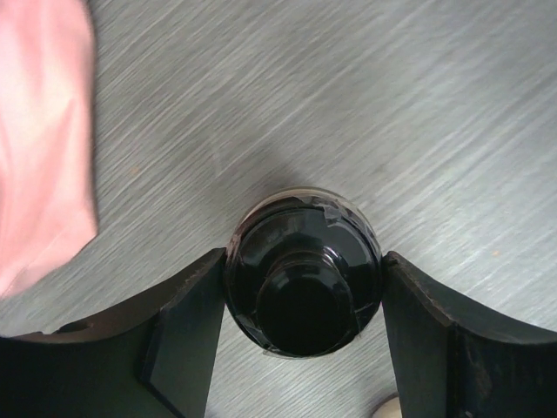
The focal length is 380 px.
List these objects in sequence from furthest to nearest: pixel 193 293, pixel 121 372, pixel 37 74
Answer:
pixel 37 74 > pixel 193 293 > pixel 121 372

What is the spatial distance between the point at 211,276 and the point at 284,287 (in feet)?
0.10

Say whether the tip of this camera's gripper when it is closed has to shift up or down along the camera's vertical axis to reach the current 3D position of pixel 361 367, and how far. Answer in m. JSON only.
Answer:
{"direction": "down", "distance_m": 0.082}

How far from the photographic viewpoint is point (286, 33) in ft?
0.76

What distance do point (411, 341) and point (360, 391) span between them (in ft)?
0.52

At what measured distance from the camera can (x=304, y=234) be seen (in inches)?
4.79

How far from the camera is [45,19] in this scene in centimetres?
22.8

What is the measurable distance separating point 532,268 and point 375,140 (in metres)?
0.13

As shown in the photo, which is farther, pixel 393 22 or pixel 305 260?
pixel 393 22

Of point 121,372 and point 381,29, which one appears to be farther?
point 381,29

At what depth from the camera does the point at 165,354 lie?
0.09m

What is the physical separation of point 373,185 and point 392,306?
0.12 metres

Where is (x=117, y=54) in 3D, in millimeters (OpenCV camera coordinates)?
(-101, -97, 246)

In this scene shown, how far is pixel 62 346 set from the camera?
5.4 centimetres

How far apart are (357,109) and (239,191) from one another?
0.09 meters

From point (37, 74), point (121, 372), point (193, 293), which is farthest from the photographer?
point (37, 74)

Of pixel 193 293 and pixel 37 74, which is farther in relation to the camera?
pixel 37 74

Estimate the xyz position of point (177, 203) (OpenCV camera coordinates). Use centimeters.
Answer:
(-6.4, -0.4, 24.7)

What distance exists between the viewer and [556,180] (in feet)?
0.71

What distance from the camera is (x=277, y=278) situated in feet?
0.35

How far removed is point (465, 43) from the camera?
0.715ft

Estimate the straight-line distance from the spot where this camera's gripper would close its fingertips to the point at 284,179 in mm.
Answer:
96

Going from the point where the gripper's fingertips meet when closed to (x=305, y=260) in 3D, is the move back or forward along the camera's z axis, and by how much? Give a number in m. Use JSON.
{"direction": "back", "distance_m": 0.041}

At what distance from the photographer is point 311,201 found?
0.423 ft

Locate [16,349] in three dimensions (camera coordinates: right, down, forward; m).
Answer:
(-0.030, 0.016, 0.046)

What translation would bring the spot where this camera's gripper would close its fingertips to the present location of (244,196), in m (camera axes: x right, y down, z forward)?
(-0.030, -0.028, 0.092)

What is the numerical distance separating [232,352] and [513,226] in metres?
0.20
